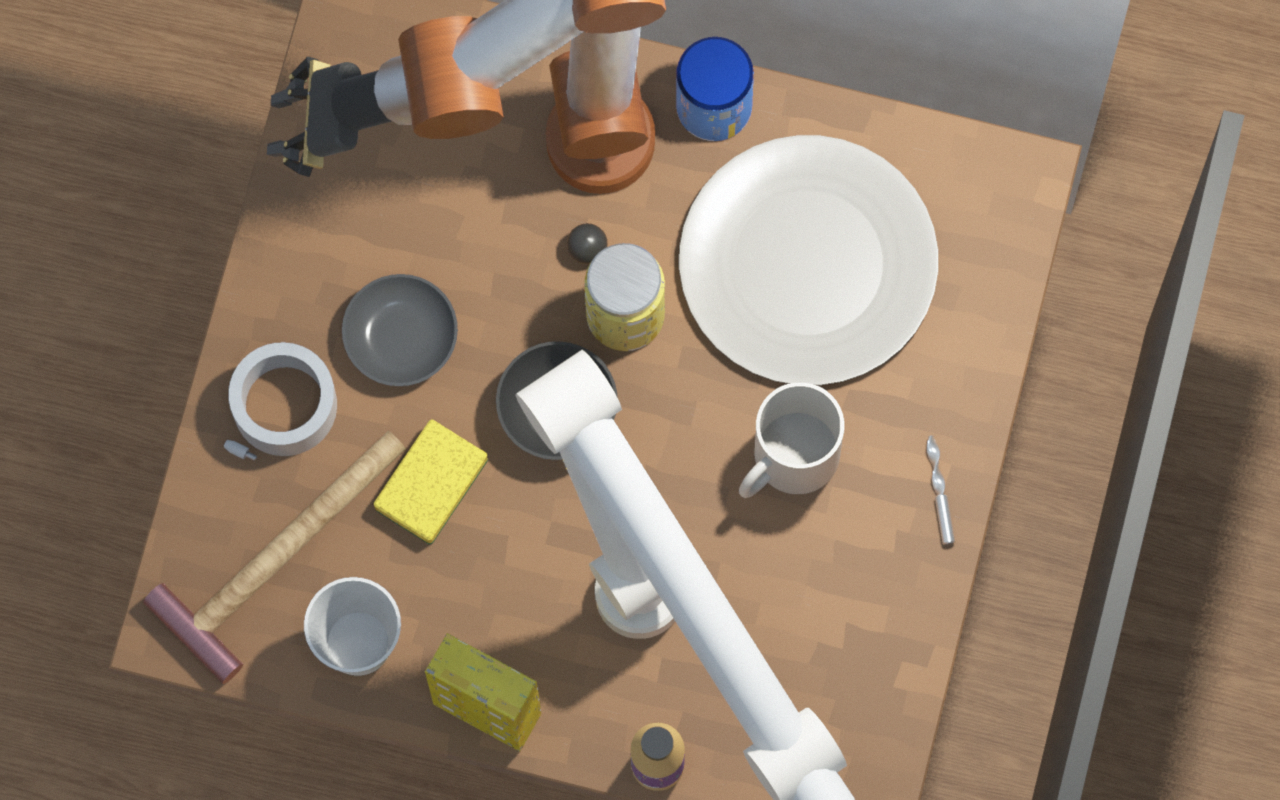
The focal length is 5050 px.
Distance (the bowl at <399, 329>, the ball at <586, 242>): 0.20 m
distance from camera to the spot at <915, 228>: 4.89 m
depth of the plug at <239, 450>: 4.84 m
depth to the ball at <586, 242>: 4.86 m
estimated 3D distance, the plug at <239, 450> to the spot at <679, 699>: 0.49 m
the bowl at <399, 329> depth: 4.88 m
